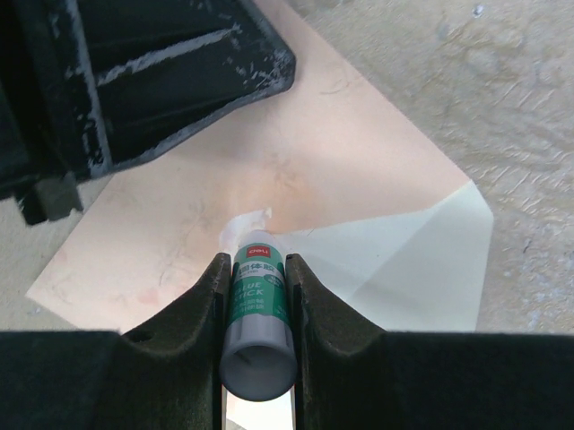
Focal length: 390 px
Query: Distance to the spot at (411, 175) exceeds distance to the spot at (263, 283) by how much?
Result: around 4.2 centimeters
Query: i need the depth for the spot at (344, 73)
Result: around 14.9 centimeters
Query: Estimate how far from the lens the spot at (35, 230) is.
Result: around 16.1 centimeters
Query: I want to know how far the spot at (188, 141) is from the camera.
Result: around 15.3 centimeters
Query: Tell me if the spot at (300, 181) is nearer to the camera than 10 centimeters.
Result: no
